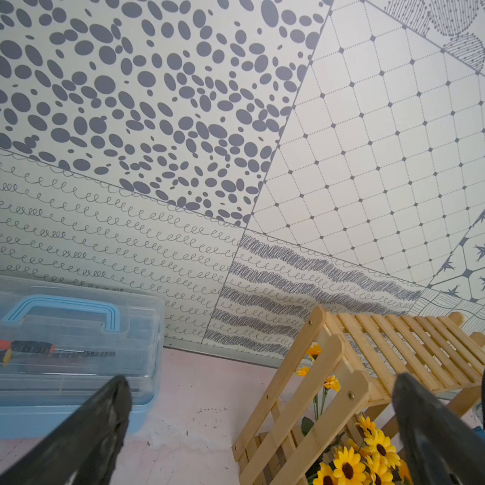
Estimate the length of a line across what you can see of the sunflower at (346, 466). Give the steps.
Actual size: about 3.1 cm
Edges: (334, 466), (365, 466)
Apparent size = 365 - 334 = 31 px
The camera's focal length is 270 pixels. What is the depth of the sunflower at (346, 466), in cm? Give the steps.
Depth = focal length * actual size / apparent size = 270 * 3.1 / 31 = 27.0 cm
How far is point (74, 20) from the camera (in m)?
0.324
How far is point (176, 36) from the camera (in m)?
0.343
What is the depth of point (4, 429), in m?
0.324
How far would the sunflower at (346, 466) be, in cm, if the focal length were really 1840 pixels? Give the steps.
Depth = focal length * actual size / apparent size = 1840 * 3.1 / 31 = 184.0 cm
